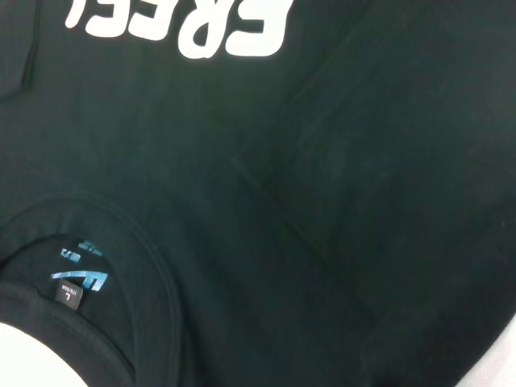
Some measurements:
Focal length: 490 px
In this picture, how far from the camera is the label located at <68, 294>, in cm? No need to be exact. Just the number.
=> 28
